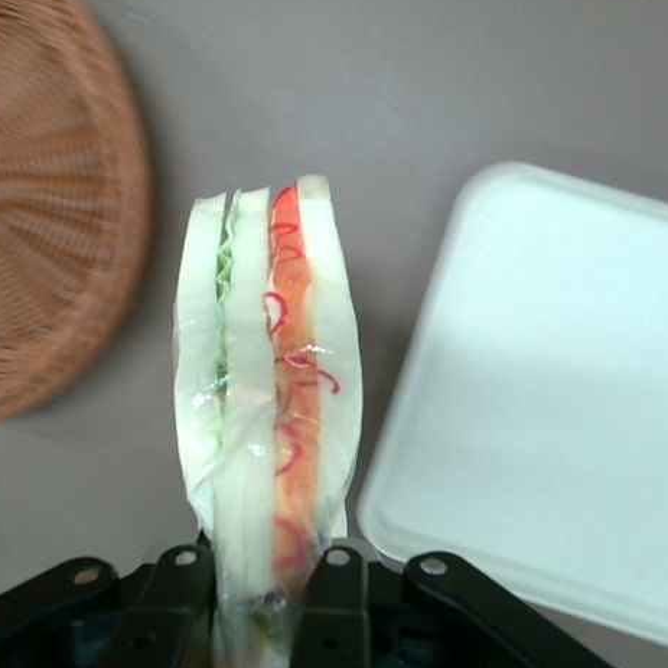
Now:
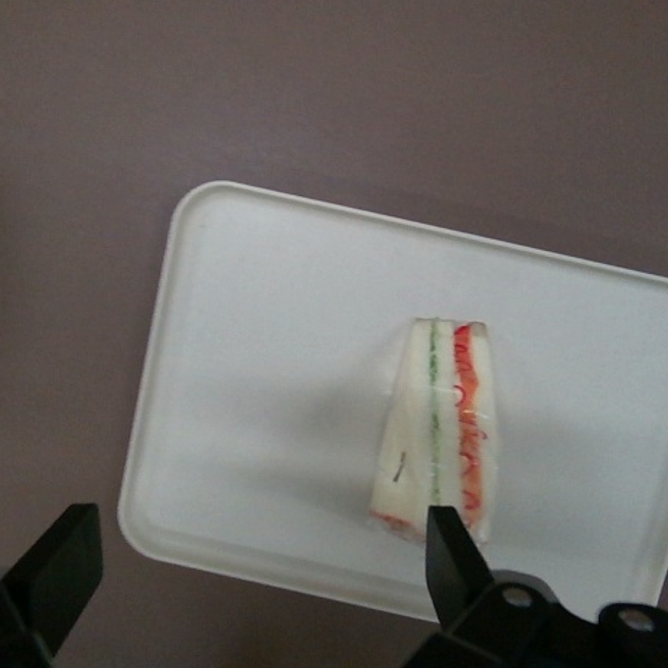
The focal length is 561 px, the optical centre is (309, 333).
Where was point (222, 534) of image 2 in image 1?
[462, 539]
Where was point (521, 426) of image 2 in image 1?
out of view
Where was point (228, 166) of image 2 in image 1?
[526, 150]
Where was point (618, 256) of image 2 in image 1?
out of view
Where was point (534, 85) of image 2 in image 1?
out of view
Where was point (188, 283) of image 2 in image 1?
[463, 277]
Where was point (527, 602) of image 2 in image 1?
on the gripper
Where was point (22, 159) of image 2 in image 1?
[291, 125]
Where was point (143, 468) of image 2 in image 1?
[388, 466]
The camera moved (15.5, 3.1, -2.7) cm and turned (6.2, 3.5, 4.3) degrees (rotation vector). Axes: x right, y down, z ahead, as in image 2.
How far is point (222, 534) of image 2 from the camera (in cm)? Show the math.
In image 1: (462, 539)
Lens distortion: small
Corrected for the turn = (462, 539) rotated by (-6.2, -3.5, -4.3) degrees = (450, 596)
Disparity in x = 450 - 222 = 228 px
Pixels from centre = 450 - 309 = 141 px
Depth = (focal length * move right - pixels from centre * move ahead) / disparity = (561 * 15.5 - 141 * (-2.7)) / 228 = (8695.5 - (-380.7)) / 228 = 9076.2 / 228 = 39.8 cm
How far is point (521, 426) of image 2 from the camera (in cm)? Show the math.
In image 1: out of view, so can't triangulate
Estimated depth ~ 38.3 cm
